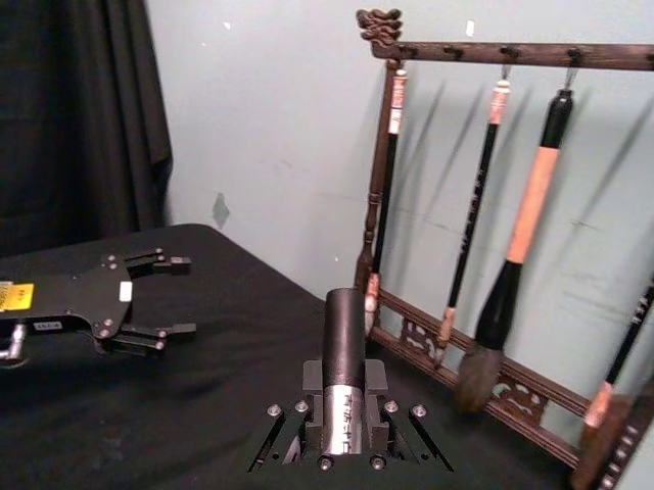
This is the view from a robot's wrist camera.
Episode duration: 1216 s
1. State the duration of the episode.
1216 s
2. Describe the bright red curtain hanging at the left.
The curtain at the left is black, not red.
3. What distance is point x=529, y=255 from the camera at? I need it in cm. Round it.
Around 35 centimeters
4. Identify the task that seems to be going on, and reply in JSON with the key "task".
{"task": "a robot gripper holding a black and silver cylindrical object near a rack of hanging brushes"}
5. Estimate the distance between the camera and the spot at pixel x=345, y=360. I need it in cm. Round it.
Around 15 centimeters
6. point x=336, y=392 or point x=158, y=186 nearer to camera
Point x=336, y=392
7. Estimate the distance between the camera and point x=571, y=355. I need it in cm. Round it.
Around 34 centimeters
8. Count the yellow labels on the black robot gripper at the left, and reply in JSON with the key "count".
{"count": 1}
